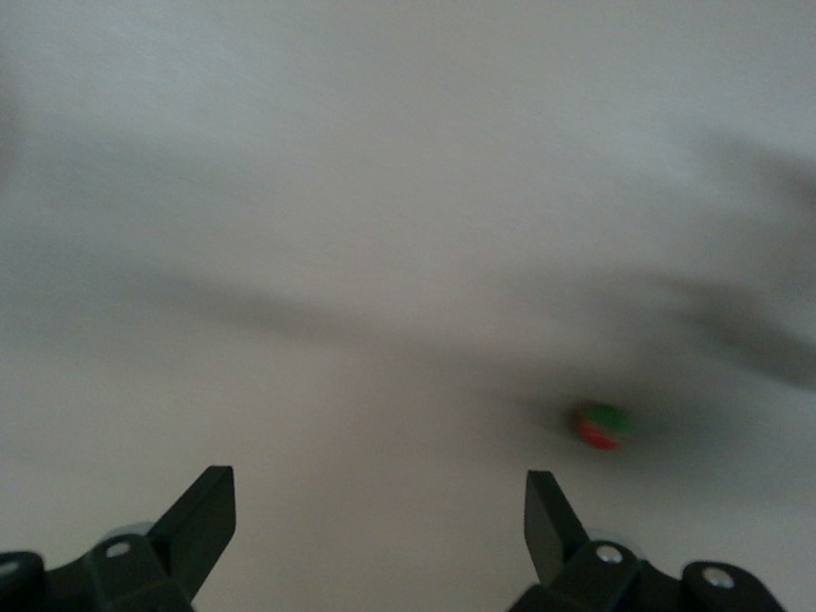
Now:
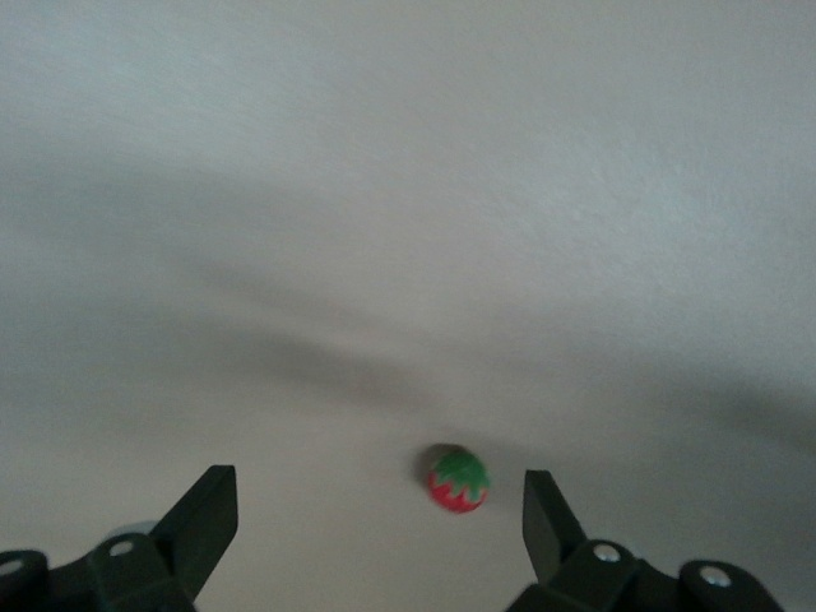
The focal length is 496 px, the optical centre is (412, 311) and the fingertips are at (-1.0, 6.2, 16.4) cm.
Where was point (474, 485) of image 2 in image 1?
[612, 428]
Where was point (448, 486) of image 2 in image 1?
[594, 428]
